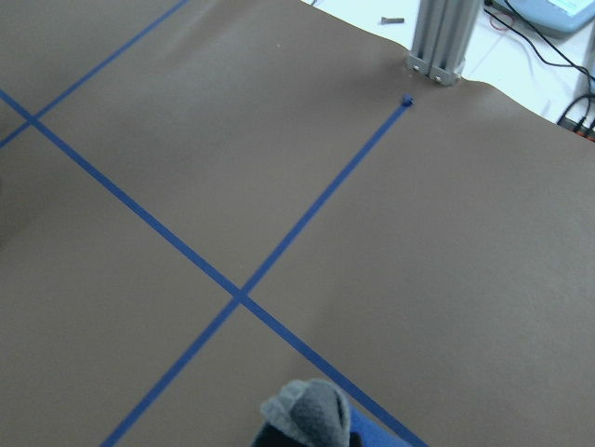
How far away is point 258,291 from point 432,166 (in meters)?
0.25

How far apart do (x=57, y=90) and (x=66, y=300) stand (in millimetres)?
326

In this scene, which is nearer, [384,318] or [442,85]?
[384,318]

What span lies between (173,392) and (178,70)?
435mm

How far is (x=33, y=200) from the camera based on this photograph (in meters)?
0.53

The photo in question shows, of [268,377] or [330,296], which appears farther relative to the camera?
[330,296]

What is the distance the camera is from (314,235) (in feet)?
1.58

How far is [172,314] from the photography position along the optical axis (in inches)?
17.80

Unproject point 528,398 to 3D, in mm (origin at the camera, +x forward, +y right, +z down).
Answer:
(391, 210, 160)

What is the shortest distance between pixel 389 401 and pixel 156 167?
38.1 centimetres

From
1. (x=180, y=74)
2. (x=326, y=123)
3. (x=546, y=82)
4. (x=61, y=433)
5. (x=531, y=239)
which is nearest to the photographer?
(x=61, y=433)

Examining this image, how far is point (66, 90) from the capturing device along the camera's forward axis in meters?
0.62

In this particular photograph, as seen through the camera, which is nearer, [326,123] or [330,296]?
[330,296]

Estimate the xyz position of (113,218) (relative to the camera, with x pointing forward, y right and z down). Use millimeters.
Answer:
(512, -220, -4)

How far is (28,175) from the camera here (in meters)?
0.55

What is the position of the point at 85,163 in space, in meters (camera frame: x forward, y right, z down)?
(0.553, -0.275, -0.075)

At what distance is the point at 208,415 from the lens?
404 mm

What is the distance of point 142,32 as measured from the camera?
661 millimetres

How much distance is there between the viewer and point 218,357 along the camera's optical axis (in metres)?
0.43

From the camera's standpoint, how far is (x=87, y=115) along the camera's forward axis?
0.59 meters

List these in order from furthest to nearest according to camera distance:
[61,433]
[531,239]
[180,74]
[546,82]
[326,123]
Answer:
[546,82], [180,74], [326,123], [531,239], [61,433]

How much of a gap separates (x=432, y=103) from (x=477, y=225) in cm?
17.7

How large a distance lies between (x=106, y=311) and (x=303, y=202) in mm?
246
